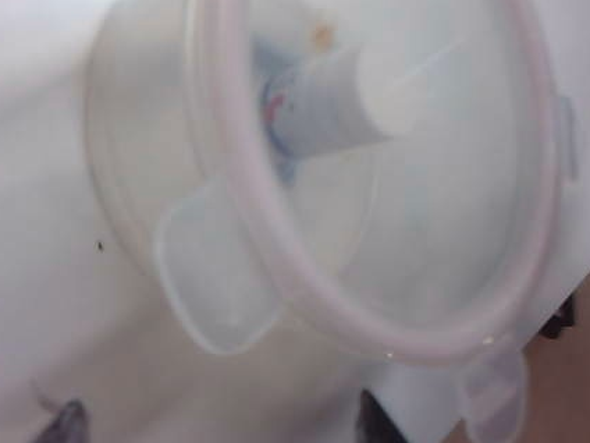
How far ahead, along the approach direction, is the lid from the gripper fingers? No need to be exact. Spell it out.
twenty centimetres
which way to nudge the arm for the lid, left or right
right
